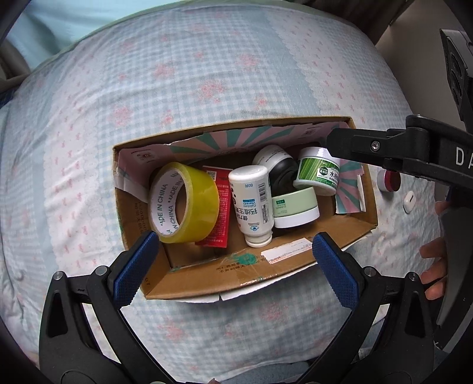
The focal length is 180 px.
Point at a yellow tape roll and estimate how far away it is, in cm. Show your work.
Location: (201, 215)
Opposite edges: (184, 164), (184, 242)
Apparent span = 242 - 164 = 78 px
Actual span: about 8.3 cm
Distance = focal length * actual span / apparent span = 180 * 8.3 / 78 = 19.2 cm
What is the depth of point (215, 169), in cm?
23.2
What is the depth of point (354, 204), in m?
0.23
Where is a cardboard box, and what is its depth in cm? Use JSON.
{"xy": [186, 270], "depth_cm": 21.8}
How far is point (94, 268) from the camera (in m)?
0.22
